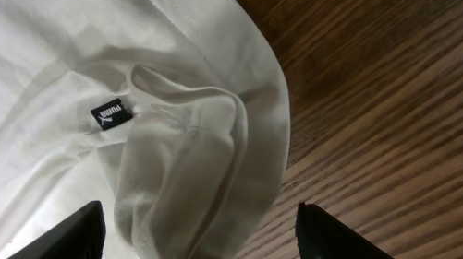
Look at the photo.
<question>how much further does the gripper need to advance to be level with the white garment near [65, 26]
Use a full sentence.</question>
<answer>In the pointing direction, the distance still to close between the jaws and the white garment is 8.3 centimetres.</answer>
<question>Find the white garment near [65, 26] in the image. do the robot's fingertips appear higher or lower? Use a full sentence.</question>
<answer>The robot's fingertips are lower in the image.</answer>
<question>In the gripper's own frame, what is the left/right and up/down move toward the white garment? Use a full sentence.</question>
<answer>To center the white garment on the tool axis, the gripper moves 7.3 centimetres left and 4.5 centimetres up.</answer>
